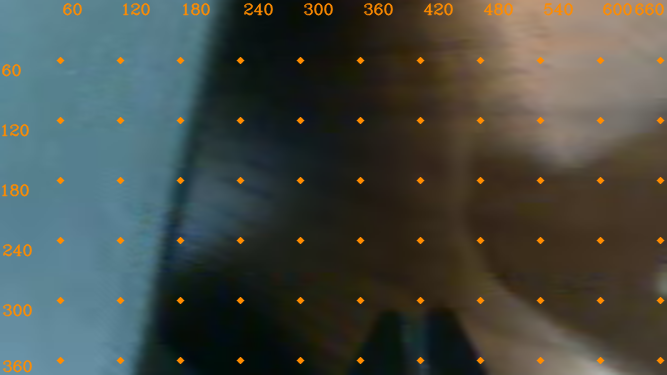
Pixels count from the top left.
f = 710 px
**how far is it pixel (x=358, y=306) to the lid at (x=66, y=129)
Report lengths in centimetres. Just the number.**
5.9

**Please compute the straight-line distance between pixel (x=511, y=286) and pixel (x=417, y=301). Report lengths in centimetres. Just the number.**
2.3

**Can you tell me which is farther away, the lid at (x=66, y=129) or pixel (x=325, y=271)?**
pixel (x=325, y=271)

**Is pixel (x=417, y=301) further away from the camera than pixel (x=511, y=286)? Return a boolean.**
True

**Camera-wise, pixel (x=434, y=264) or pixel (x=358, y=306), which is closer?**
pixel (x=434, y=264)

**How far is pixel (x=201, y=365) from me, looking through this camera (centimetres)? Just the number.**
22.2

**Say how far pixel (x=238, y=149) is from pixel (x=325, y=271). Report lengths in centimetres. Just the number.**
3.5

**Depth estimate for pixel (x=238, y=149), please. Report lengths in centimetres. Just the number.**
15.6

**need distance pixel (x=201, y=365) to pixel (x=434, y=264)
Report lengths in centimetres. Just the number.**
13.1

